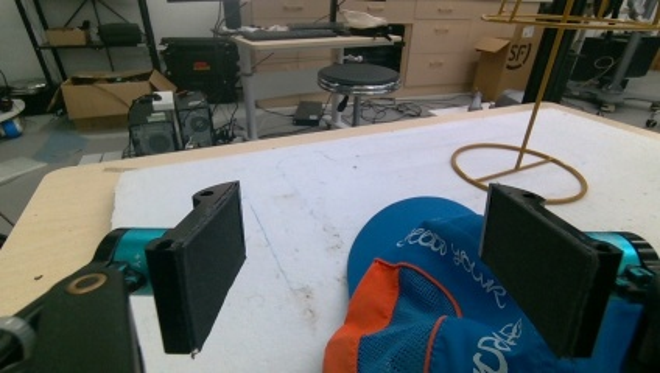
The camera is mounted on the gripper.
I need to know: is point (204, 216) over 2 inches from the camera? yes
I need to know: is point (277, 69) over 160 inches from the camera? no
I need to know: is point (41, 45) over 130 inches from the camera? no
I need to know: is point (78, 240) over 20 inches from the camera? no
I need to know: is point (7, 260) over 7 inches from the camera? yes
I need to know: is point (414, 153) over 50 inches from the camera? no
